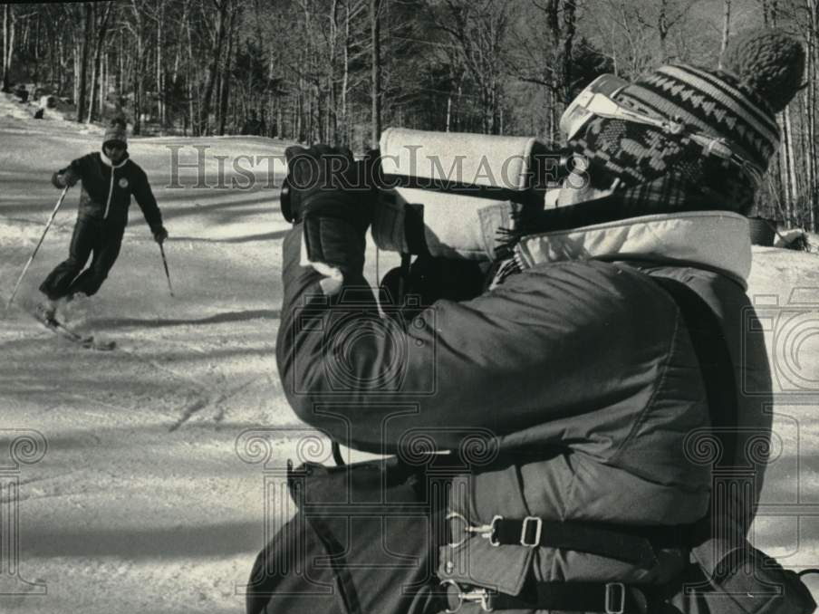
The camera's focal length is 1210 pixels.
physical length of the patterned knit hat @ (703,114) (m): 0.3
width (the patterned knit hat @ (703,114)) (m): 0.2
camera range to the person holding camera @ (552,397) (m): 1.5
